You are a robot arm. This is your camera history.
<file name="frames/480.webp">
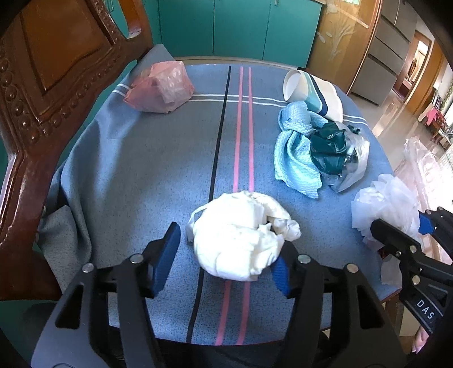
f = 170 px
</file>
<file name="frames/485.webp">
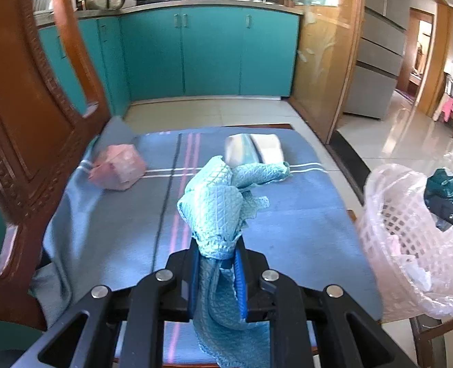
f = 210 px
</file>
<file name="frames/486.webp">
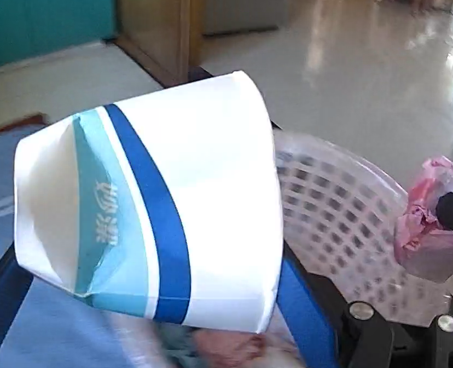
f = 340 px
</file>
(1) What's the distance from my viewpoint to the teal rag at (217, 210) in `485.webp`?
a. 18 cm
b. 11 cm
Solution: b. 11 cm
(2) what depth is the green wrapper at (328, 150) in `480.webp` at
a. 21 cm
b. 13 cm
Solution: b. 13 cm
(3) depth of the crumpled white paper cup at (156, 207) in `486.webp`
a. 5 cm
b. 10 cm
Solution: b. 10 cm
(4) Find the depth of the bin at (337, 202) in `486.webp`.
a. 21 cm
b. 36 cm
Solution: b. 36 cm
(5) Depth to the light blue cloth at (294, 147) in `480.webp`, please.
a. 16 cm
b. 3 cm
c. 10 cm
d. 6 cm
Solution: a. 16 cm
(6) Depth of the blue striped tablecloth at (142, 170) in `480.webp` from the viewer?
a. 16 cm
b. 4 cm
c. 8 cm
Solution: a. 16 cm
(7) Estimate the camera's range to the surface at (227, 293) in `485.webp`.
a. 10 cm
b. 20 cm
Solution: a. 10 cm
